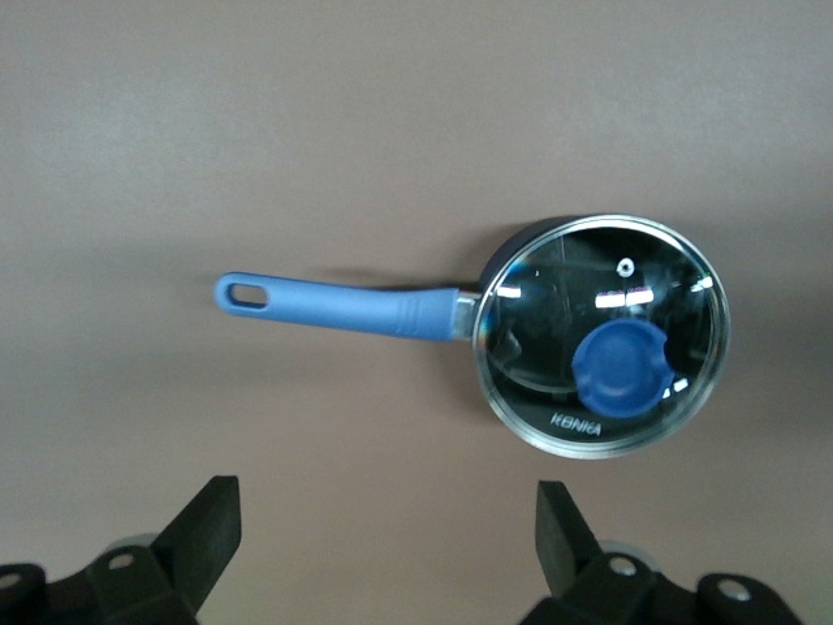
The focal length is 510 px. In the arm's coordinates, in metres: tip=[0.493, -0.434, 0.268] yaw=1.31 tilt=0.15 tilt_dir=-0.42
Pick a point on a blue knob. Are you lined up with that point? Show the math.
Blue knob: at (622, 371)
Going straight down, the gripper lands at: (415, 318)
Gap right in the image: about 0.128 m
Gap up in the image: about -0.005 m
Image right, in the arm's axes = (cos(yaw), sin(yaw)) = (cos(1.31), sin(1.31)) = (0.258, 0.966)
Image up, in the arm's axes = (-sin(yaw), cos(yaw)) = (-0.966, 0.258)
Move = gap right * image right + gap up * image up = 0.128 * (0.258, 0.966) + (-0.005) * (-0.966, 0.258) = (0.038, 0.122) m
Goal = tip + move = (0.493, -0.434) + (0.038, 0.122) = (0.531, -0.312) m
Length of the move = sqrt(0.038^2 + 0.122^2) = 0.128 m
Lined up (within 0.02 m)? 0.128 >= 0.02, so no
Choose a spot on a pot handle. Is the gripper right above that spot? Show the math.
Pot handle: at (395, 313)
Going straight down, the gripper lands at: (415, 318)
Gap right in the image: about -0.011 m
Gap up in the image: about 0.024 m
Image right, in the arm's axes = (cos(yaw), sin(yaw)) = (cos(1.31), sin(1.31)) = (0.258, 0.966)
Image up, in the arm's axes = (-sin(yaw), cos(yaw)) = (-0.966, 0.258)
Move = gap right * image right + gap up * image up = -0.011 * (0.258, 0.966) + 0.024 * (-0.966, 0.258) = (-0.026, -0.004) m
Goal = tip + move = (0.493, -0.434) + (-0.026, -0.004) = (0.467, -0.438) m
Length of the move = sqrt((-0.026)^2 + (-0.004)^2) = 0.026 m
Lined up (within 0.02 m)? 0.026 >= 0.02, so no
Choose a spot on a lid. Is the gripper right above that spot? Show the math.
Lid: at (586, 363)
Going straight down, the gripper lands at: (415, 318)
Gap right in the image: about 0.105 m
Gap up in the image: about 0.001 m
Image right, in the arm's axes = (cos(yaw), sin(yaw)) = (cos(1.31), sin(1.31)) = (0.258, 0.966)
Image up, in the arm's axes = (-sin(yaw), cos(yaw)) = (-0.966, 0.258)
Move = gap right * image right + gap up * image up = 0.105 * (0.258, 0.966) + 0.001 * (-0.966, 0.258) = (0.026, 0.102) m
Goal = tip + move = (0.493, -0.434) + (0.026, 0.102) = (0.519, -0.332) m
Length of the move = sqrt(0.026^2 + 0.102^2) = 0.105 m
Lined up (within 0.02 m)? 0.105 >= 0.02, so no
